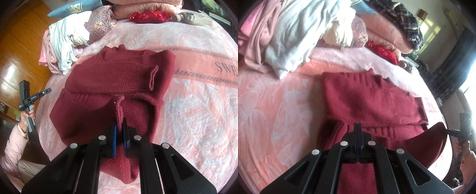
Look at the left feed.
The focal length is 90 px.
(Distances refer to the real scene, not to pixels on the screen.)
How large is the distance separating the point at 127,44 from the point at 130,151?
433mm

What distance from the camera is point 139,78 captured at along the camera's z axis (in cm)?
23.4

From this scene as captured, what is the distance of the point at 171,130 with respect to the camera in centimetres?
16.6

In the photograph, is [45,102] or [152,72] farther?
[45,102]

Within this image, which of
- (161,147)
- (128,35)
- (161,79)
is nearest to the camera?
(161,147)

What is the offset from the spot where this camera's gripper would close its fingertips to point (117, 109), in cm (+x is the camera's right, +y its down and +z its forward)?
(-0.4, -2.2, -1.3)

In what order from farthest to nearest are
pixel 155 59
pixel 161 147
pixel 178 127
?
pixel 155 59, pixel 178 127, pixel 161 147

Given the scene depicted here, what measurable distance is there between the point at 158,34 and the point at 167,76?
0.273 m

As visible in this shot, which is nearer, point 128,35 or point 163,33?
point 163,33

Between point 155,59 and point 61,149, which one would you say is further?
point 61,149

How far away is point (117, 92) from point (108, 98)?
4.1 cm

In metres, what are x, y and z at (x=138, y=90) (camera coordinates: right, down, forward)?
(0.046, -0.019, 0.222)

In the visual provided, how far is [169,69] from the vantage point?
20.0 centimetres

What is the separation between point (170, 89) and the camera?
20.4 centimetres

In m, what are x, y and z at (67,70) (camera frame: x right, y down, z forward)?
(-0.374, -0.199, 0.564)

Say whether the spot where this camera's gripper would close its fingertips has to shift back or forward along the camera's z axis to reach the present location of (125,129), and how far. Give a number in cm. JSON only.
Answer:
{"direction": "back", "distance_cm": 3.8}

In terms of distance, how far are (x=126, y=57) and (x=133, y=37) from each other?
0.183 meters

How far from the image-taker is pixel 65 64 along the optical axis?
51.1 centimetres

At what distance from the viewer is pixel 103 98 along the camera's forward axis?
284 mm

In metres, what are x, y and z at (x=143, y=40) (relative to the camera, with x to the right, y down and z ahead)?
(0.107, -0.256, 0.338)

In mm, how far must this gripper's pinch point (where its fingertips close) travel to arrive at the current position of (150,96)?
101

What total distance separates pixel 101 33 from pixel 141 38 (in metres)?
0.266

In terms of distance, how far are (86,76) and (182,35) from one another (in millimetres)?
462

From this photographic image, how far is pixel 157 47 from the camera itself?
0.285 m

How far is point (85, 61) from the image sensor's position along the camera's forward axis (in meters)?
0.449

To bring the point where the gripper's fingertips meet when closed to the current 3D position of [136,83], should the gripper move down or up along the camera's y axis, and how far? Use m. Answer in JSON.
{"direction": "up", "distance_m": 0.074}

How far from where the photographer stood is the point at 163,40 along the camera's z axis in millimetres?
287
